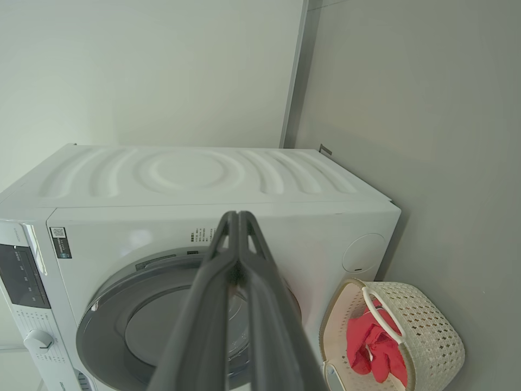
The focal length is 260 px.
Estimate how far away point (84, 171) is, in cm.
62.3
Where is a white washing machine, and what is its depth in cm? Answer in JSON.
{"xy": [97, 228], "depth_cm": 46.4}
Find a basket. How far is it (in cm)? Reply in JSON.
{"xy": [430, 345], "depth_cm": 38.8}
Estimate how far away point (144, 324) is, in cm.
58.1
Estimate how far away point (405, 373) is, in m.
0.44
